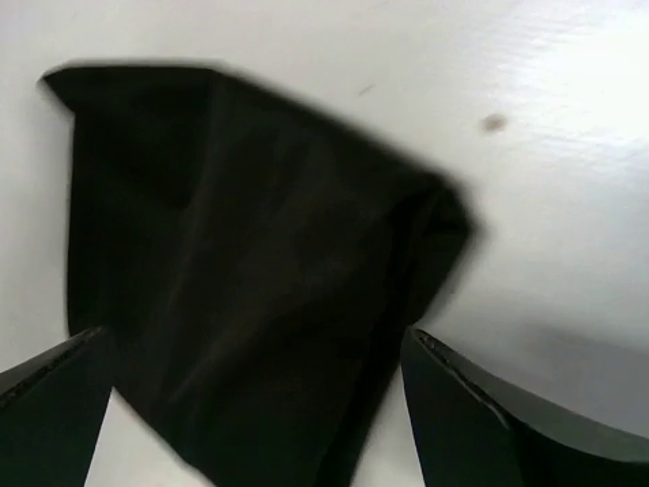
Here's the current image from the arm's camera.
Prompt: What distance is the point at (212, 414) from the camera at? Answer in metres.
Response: Around 0.277 m

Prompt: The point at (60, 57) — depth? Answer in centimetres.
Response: Around 36.1 cm

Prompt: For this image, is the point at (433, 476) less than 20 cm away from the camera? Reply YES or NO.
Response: YES

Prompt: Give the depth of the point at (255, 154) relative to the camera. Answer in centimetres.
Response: Around 25.1 cm

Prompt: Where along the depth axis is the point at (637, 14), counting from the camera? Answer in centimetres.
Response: Around 17.3 cm

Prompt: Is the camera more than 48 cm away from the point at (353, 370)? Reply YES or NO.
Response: NO

